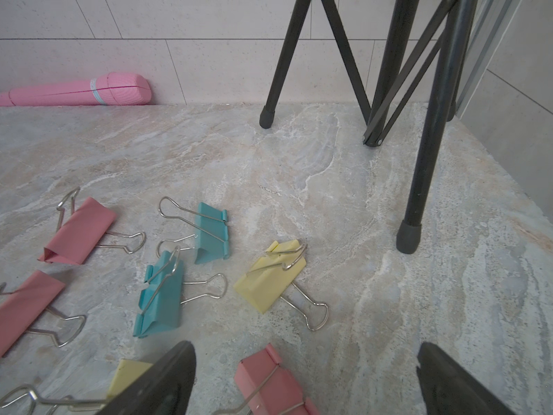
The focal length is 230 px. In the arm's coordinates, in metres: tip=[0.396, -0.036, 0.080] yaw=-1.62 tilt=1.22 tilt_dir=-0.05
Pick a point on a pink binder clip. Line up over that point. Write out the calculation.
Pink binder clip: pixel (77, 237)
Spot straight below the gripper: (306, 388)
Error right in the picture ≈ -0.188 m
Error up in the picture ≈ 0.091 m
Picture right, in the arm's axes = (cos(yaw), sin(yaw)) = (cos(-1.62), sin(-1.62)) = (-0.049, -0.999)
Picture up, in the arm's axes = (-sin(yaw), cos(yaw)) = (0.999, -0.049)
Move = error right × picture right + error up × picture up = -0.188 × (-0.049, -0.999) + 0.091 × (0.999, -0.049) = (0.100, 0.183) m
New position = tip + move = (0.396, -0.036) + (0.100, 0.183) = (0.496, 0.147) m
Distance to move = √(0.100² + 0.183²) = 0.209 m
Lined up already (within 0.02 m)? 0.209 ≥ 0.02, so no
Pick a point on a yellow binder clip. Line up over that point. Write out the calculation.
Yellow binder clip: pixel (273, 273)
Spot straight below the gripper: (306, 388)
Error right in the picture ≈ -0.025 m
Error up in the picture ≈ 0.059 m
Picture right, in the arm's axes = (cos(yaw), sin(yaw)) = (cos(-1.62), sin(-1.62)) = (-0.049, -0.999)
Picture up, in the arm's axes = (-sin(yaw), cos(yaw)) = (0.999, -0.049)
Move = error right × picture right + error up × picture up = -0.025 × (-0.049, -0.999) + 0.059 × (0.999, -0.049) = (0.060, 0.022) m
New position = tip + move = (0.396, -0.036) + (0.060, 0.022) = (0.456, -0.014) m
Distance to move = √(0.060² + 0.022²) = 0.064 m
Lined up already (within 0.02 m)? 0.064 ≥ 0.02, so no
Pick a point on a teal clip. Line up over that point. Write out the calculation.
Teal clip: pixel (158, 317)
Spot straight below the gripper: (306, 388)
Error right in the picture ≈ -0.096 m
Error up in the picture ≈ 0.030 m
Picture right, in the arm's axes = (cos(yaw), sin(yaw)) = (cos(-1.62), sin(-1.62)) = (-0.049, -0.999)
Picture up, in the arm's axes = (-sin(yaw), cos(yaw)) = (0.999, -0.049)
Move = error right × picture right + error up × picture up = -0.096 × (-0.049, -0.999) + 0.030 × (0.999, -0.049) = (0.035, 0.094) m
New position = tip + move = (0.396, -0.036) + (0.035, 0.094) = (0.431, 0.058) m
Distance to move = √(0.035² + 0.094²) = 0.100 m
Lined up already (within 0.02 m)? 0.100 ≥ 0.02, so no
